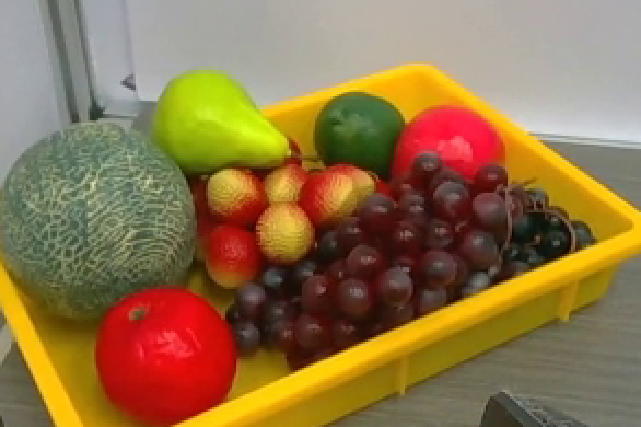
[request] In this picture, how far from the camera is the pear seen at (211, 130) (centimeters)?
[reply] approx. 52.7 cm
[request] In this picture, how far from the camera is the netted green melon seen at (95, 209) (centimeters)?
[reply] approx. 46.8 cm
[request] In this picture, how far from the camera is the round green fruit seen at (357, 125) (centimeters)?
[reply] approx. 59.0 cm
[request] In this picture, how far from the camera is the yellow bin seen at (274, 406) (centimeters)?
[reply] approx. 43.3 cm
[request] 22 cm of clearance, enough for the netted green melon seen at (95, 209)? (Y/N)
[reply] Y
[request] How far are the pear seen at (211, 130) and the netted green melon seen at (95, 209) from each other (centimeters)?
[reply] approx. 10.0 cm
